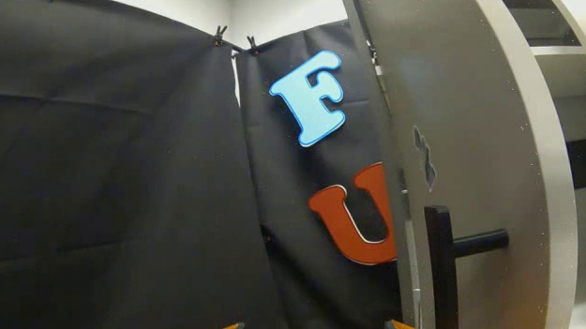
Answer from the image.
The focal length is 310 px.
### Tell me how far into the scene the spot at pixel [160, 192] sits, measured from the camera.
810 millimetres

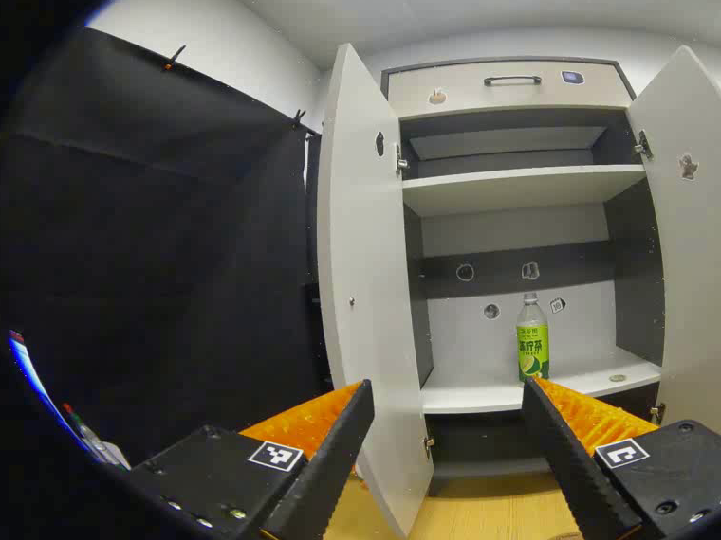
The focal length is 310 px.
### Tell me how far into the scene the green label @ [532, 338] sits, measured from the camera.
517 millimetres

